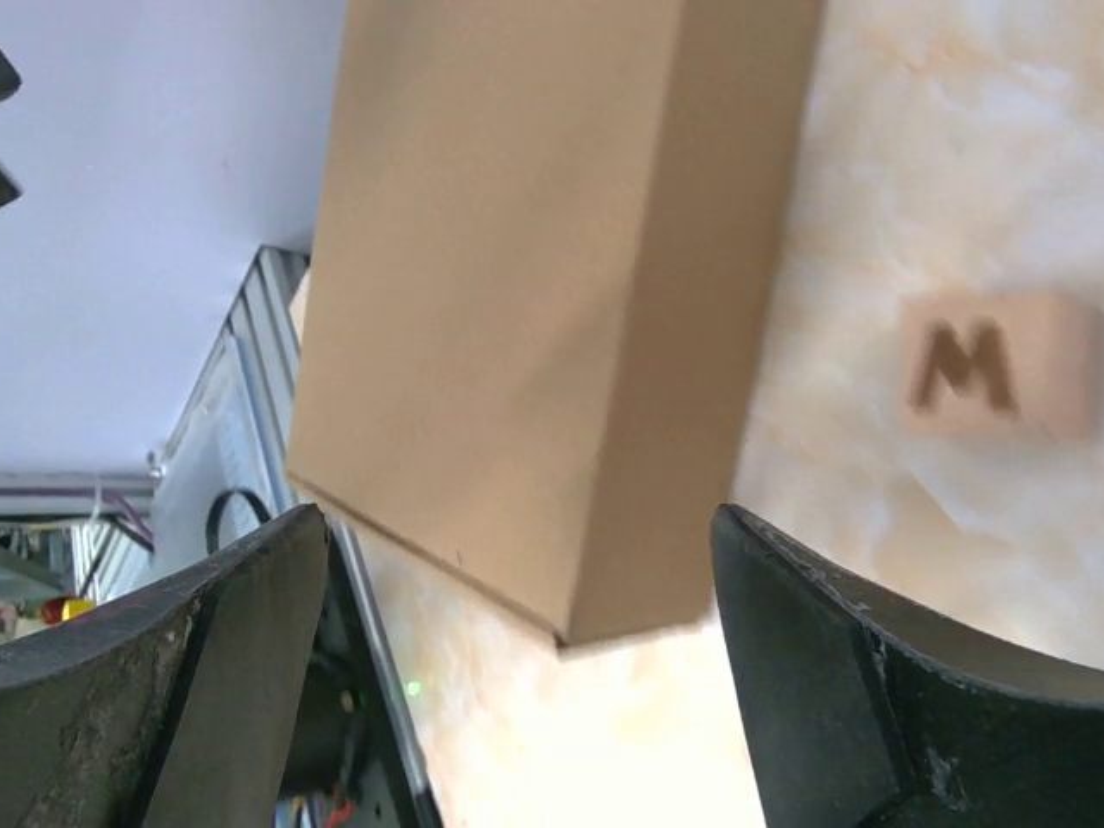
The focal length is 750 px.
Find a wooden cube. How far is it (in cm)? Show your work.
Pixel: (1003, 349)
Edge pixels: (1000, 439), (1003, 292)
Span in pixels = √((1003 - 1000)² + (439 - 292)²) = 147 px
Actual span ≈ 2.8 cm
Distance = focal length × actual span / span in pixels = 750 × 2.8 / 147 = 14.3 cm
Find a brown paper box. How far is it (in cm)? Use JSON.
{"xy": [566, 130], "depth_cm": 19.4}
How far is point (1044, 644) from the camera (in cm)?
15.9
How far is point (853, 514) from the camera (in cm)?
19.2
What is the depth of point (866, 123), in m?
0.20
